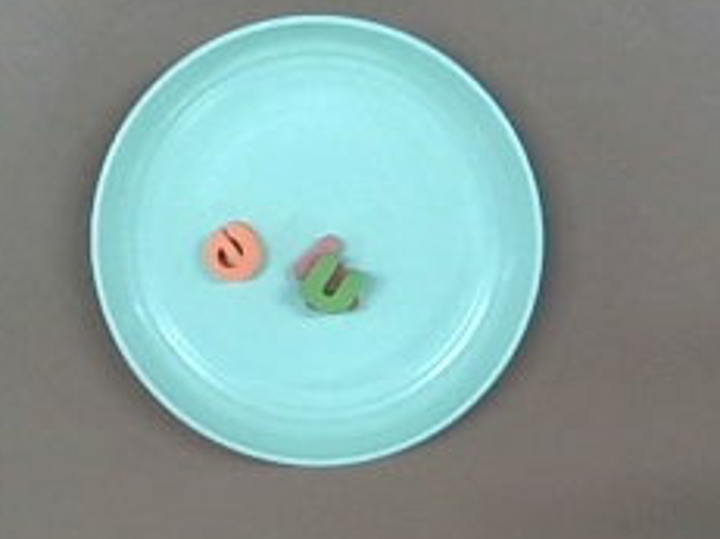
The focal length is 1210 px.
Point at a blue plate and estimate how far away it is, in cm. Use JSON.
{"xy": [303, 129], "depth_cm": 53.6}
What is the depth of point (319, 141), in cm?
53.8
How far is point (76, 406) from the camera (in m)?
0.567
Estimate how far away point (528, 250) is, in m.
0.536
